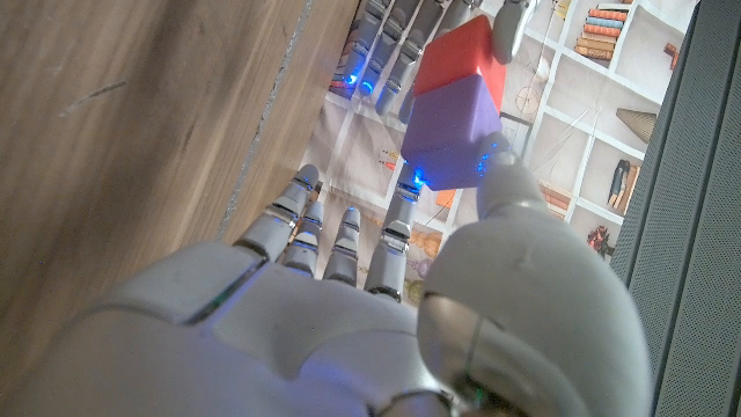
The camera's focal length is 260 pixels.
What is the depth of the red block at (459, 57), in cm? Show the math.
Real size ≈ 4.4 cm
Edge pixels: (424, 52), (503, 65)
Size in the image = √((503 - 424)² + (65 - 52)²) = 80 px
Depth = focal length × real size / size in the image = 260 × 4.4 / 80 = 14.3 cm
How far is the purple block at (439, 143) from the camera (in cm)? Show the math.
Real size ≈ 5.1 cm
Edge pixels: (404, 157), (499, 120)
Size in the image = √((499 - 404)² + (157 - 120)²) = 102 px
Depth = focal length × real size / size in the image = 260 × 5.1 / 102 = 13.0 cm
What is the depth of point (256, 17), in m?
0.244
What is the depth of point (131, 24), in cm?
14.1
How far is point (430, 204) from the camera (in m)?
0.619
